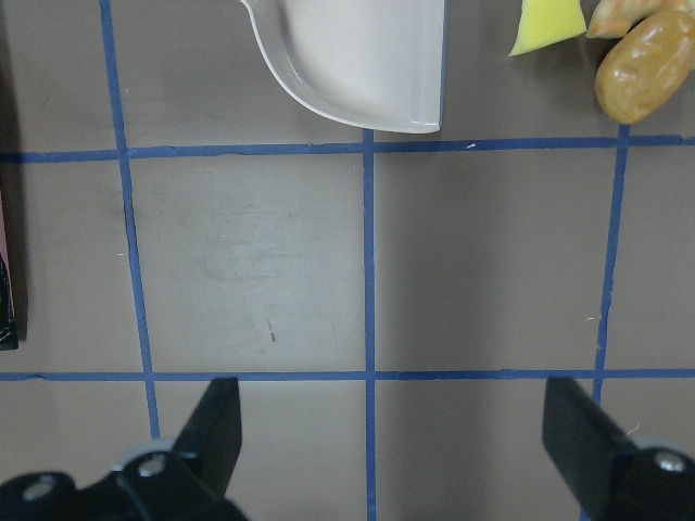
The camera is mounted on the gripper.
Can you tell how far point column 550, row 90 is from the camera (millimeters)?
Somewhere near 466 millimetres.
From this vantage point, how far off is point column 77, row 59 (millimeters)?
It's about 473 millimetres away.
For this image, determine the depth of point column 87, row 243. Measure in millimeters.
Somewhere near 515 millimetres.
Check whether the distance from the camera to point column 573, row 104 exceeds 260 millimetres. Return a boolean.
true
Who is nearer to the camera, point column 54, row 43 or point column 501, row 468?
Point column 54, row 43 is in front.
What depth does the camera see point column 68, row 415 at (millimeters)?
564 millimetres.
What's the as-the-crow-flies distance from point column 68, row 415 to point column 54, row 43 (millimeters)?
Around 388 millimetres, point to point.
